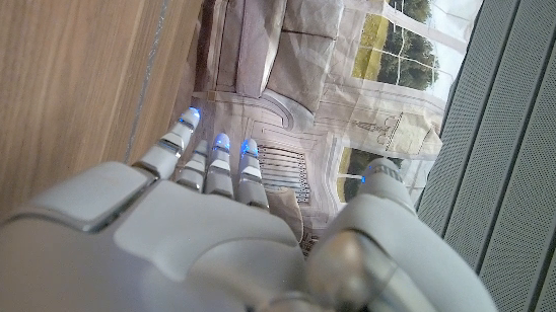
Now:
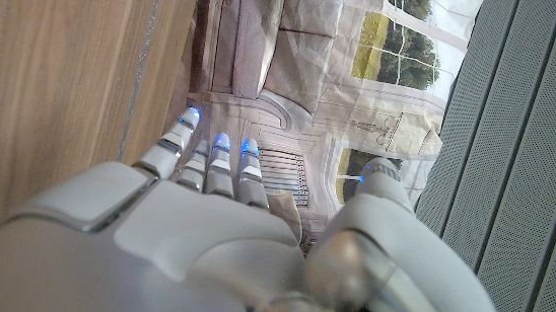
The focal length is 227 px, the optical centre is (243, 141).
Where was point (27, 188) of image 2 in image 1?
[49, 173]
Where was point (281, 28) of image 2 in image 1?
[284, 30]
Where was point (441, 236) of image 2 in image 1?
[443, 236]
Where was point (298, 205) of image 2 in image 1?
[300, 202]
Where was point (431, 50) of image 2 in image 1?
[430, 51]
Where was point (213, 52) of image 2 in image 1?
[217, 52]
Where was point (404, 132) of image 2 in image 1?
[404, 131]
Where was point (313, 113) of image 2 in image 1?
[314, 113]
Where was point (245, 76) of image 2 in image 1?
[248, 76]
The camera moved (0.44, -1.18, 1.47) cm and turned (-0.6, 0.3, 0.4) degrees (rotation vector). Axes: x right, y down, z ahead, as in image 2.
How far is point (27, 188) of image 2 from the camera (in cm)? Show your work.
In image 1: (49, 173)
Lens distortion: small
Without the rotation = (49, 173) rotated by (0.6, -0.3, -0.4) degrees = (47, 172)
Disparity in x = 47 - 27 = 20 px
Pixels from centre = 47 - 243 = -196 px
Depth = (focal length * move right - pixels from centre * move ahead) / disparity = (227 * 0.44 - (-196) * 1.47) / 20 = (99.88 - (-288.12)) / 20 = 388 / 20 = 19.4 cm
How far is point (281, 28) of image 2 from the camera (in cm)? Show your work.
In image 1: (284, 30)
Lens distortion: small, but non-square pixels can throw off triangulation
Estimated depth ~ 60.4 cm
